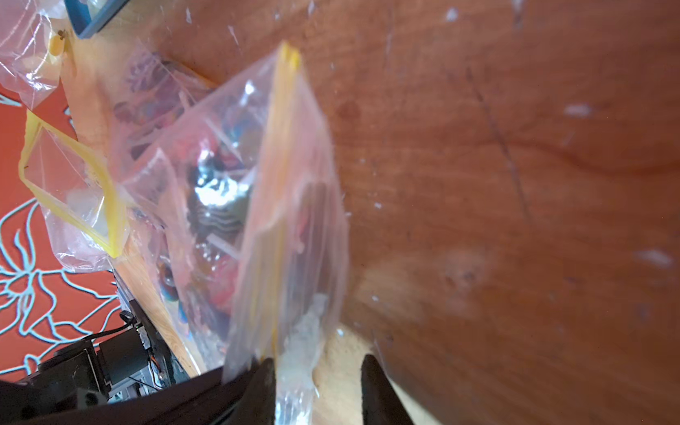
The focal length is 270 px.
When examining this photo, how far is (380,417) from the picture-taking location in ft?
0.229

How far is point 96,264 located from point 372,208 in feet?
1.547

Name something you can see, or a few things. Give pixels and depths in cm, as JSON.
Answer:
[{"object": "empty yellow-zipped bag", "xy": [73, 188], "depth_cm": 27.3}]

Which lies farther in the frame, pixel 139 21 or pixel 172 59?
pixel 139 21

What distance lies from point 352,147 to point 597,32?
0.184ft

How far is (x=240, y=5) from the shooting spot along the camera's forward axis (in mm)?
108

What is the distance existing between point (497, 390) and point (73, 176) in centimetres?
39.4

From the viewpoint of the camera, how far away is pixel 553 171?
2.28 inches

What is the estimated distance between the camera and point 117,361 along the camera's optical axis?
0.389 meters

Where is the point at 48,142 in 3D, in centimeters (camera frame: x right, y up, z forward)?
(-30.6, 6.9, 26.4)

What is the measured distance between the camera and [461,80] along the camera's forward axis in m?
0.065

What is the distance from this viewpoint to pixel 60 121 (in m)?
0.544

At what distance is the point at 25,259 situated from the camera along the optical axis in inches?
20.27

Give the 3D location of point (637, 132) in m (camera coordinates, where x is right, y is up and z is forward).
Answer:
(0.050, 0.012, 0.050)

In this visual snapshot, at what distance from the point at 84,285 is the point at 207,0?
2.486ft

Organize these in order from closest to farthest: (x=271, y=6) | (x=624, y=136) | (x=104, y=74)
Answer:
1. (x=624, y=136)
2. (x=271, y=6)
3. (x=104, y=74)

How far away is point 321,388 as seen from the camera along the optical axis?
130 millimetres

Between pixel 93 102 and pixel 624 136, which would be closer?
pixel 624 136
